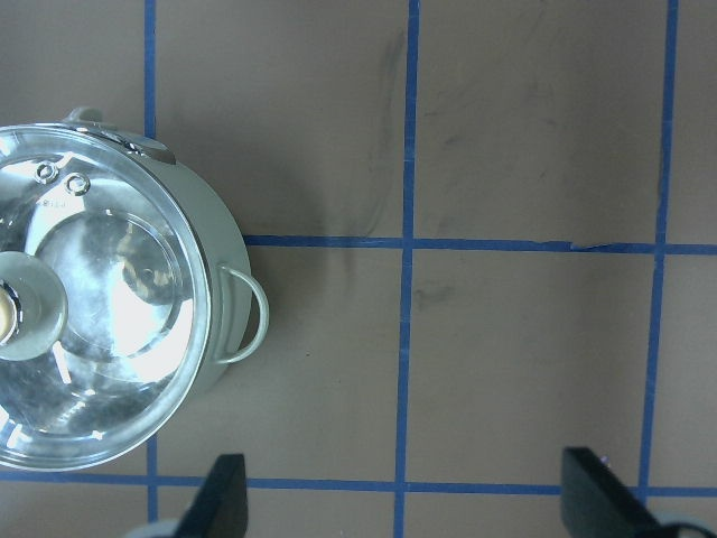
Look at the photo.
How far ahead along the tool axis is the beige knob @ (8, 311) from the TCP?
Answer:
5.7 inches.
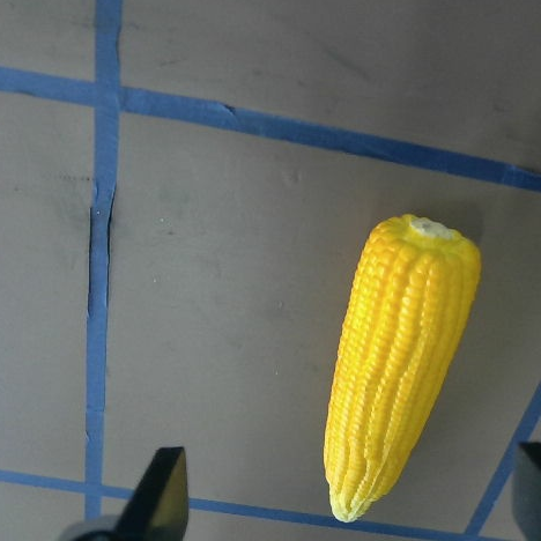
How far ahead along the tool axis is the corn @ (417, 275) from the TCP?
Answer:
2.2 inches.
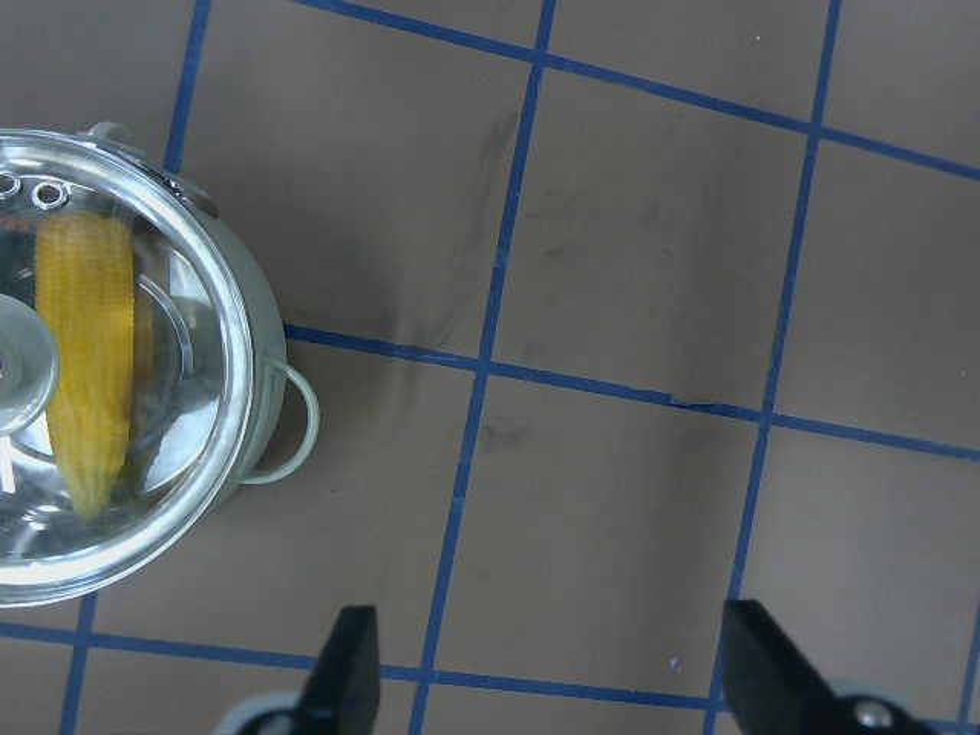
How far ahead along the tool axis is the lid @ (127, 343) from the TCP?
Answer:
10.8 inches.
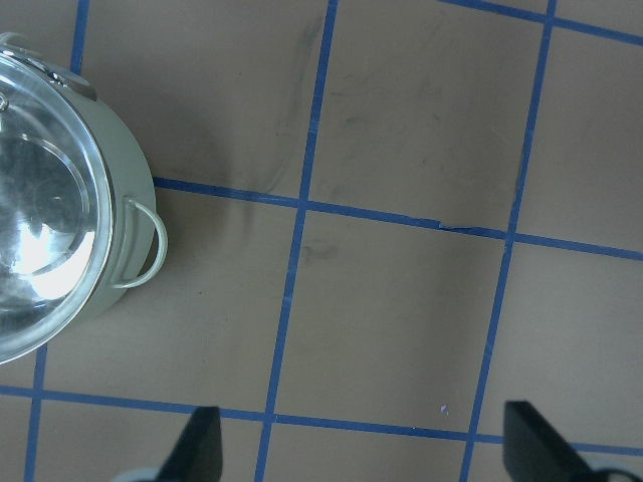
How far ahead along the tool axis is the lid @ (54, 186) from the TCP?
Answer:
9.9 inches.
